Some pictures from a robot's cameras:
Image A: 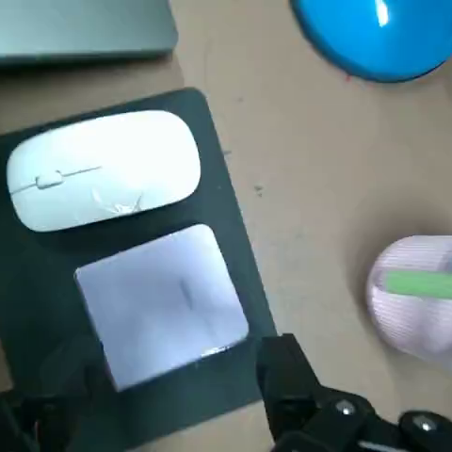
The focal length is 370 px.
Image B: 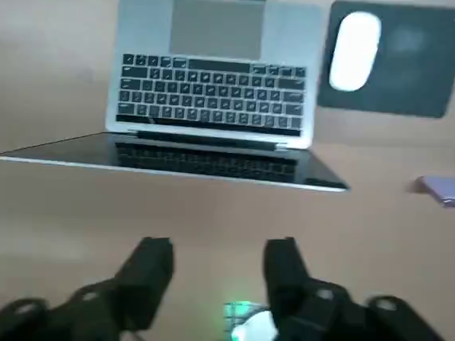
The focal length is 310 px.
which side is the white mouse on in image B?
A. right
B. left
A. right
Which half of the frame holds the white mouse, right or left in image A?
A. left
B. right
A. left
